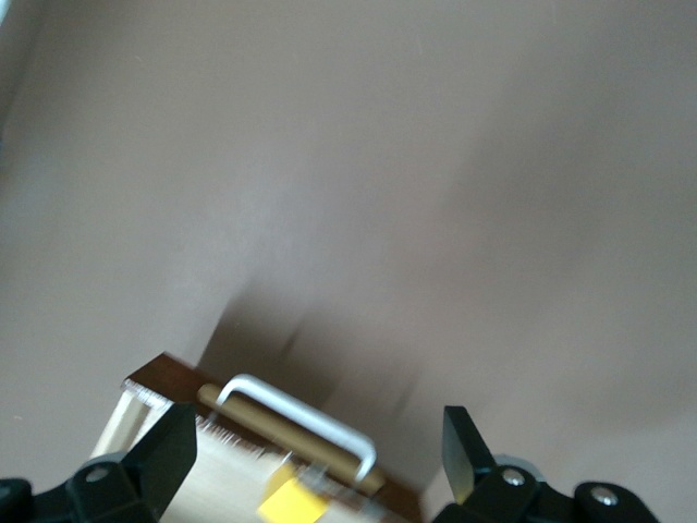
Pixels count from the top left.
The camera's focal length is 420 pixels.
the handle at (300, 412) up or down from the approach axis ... Down
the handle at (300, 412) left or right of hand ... Left
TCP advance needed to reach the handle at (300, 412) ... 23.8 centimetres
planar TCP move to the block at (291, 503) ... 4.7 centimetres left, 20.9 centimetres down
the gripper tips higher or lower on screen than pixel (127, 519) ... Higher
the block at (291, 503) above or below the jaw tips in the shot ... Below
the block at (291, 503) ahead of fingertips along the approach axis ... 23.3 centimetres
